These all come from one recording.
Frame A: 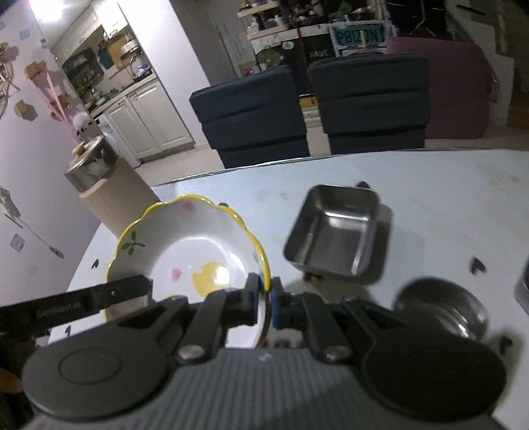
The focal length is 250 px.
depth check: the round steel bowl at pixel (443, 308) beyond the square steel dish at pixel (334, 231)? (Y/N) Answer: N.
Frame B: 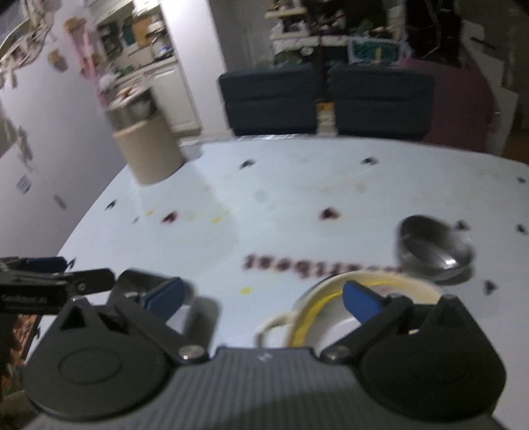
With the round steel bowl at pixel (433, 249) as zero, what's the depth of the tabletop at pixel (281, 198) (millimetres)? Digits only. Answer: 139
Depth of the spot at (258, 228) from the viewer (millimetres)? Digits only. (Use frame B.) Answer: 392
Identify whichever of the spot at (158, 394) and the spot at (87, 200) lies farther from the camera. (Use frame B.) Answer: spot at (87, 200)
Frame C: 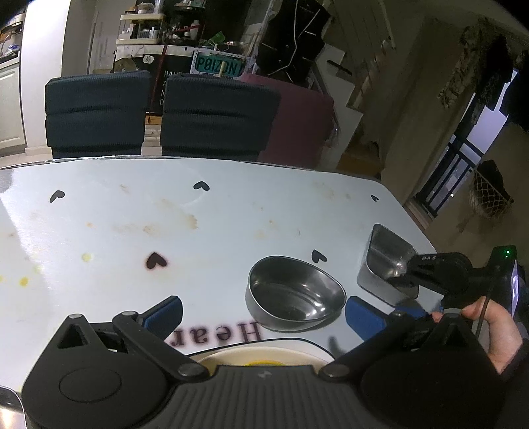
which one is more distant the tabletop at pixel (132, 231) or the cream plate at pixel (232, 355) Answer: tabletop
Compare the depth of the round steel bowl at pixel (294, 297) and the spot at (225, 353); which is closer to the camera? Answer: spot at (225, 353)
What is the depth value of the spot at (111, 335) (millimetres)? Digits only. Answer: 81
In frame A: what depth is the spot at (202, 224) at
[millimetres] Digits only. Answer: 182
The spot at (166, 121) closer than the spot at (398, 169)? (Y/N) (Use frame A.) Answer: N.
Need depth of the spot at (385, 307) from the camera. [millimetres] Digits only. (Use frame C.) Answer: 353
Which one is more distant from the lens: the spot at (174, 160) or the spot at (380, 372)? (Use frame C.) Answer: spot at (174, 160)
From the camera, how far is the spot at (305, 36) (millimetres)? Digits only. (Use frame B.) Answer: 1509
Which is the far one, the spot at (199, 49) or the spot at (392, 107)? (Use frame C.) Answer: spot at (392, 107)
